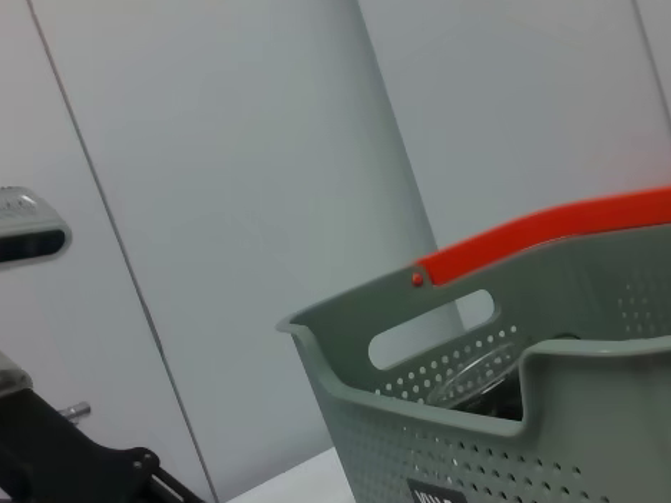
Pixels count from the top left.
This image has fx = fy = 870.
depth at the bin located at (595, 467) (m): 0.315
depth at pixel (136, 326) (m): 0.860
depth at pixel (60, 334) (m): 0.828
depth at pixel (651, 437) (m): 0.289
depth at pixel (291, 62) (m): 0.940
